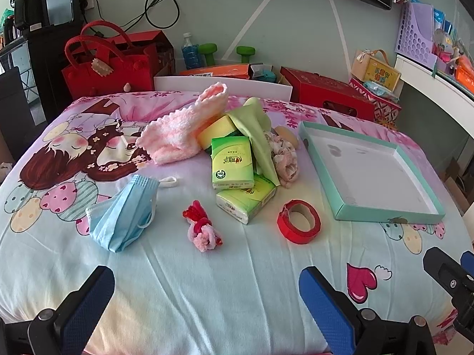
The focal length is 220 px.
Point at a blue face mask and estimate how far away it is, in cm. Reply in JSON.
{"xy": [118, 220], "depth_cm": 21.1}
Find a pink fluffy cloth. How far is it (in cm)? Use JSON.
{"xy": [169, 138], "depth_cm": 29.2}
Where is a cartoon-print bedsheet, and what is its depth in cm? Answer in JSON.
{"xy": [183, 308], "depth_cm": 18.4}
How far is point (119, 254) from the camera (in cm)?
22.1
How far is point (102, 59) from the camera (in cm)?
45.8
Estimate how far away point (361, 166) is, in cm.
34.0
